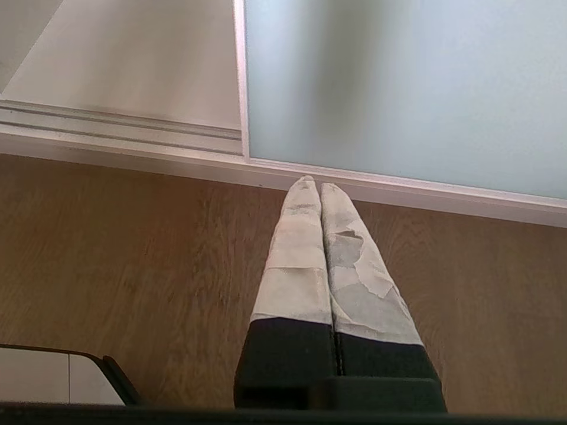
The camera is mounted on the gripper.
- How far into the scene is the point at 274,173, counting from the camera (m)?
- 0.844 m
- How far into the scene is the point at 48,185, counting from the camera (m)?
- 0.850 m
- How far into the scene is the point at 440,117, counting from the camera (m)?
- 0.655 m
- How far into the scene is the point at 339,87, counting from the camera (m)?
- 0.621 m
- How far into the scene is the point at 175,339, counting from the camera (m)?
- 0.717 m
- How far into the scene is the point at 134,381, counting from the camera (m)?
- 0.677 m
